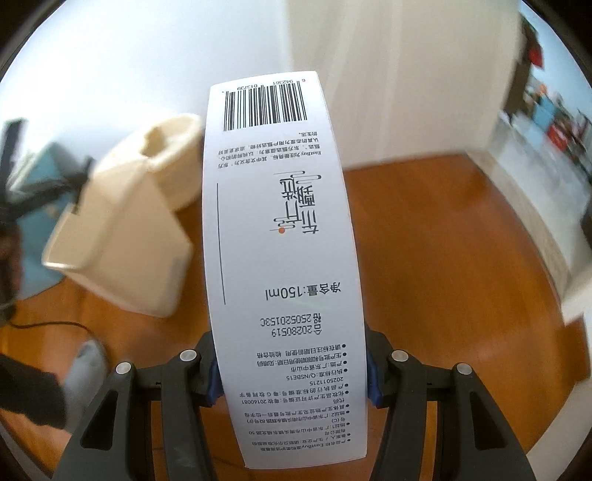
Report the depth value at pixel (212, 308). 7.9 cm
Report the depth value at pixel (273, 346). 7.6 cm
Report the depth value at pixel (137, 300). 28.0 cm
Report the depth value at pixel (282, 330). 7.6 cm
Report the depth value at pixel (372, 230). 47.5 cm
